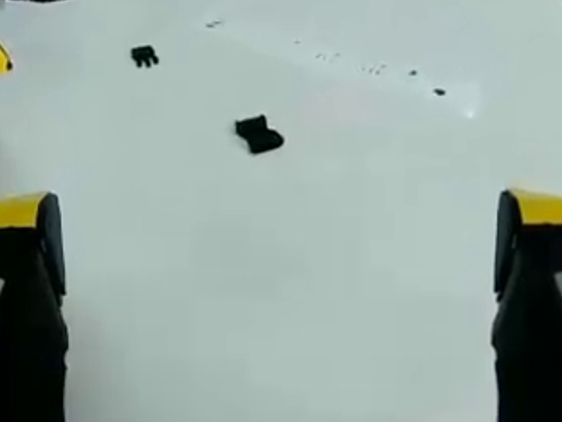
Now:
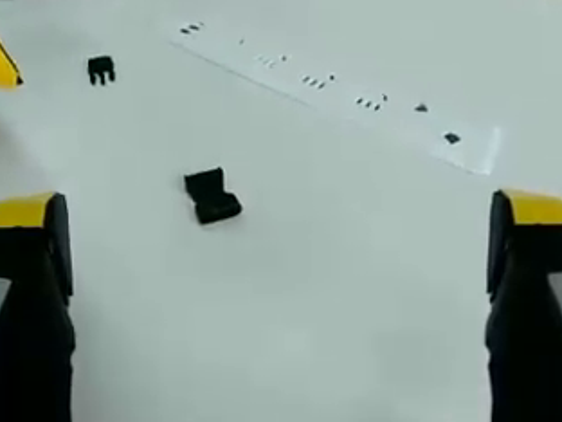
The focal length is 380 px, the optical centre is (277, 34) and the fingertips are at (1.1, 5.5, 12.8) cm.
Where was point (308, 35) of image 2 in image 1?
[316, 26]
